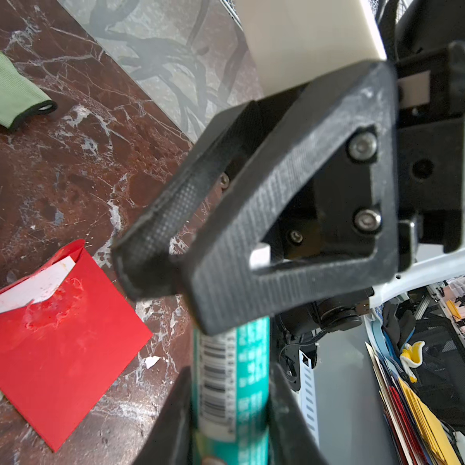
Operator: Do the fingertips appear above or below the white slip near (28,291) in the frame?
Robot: below
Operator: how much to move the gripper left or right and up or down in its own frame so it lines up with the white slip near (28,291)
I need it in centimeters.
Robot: 16.3 cm left, then 4.7 cm down
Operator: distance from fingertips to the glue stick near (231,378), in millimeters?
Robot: 36 mm
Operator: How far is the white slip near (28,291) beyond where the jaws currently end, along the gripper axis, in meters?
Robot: 0.104 m
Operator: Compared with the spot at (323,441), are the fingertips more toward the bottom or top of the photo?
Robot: top
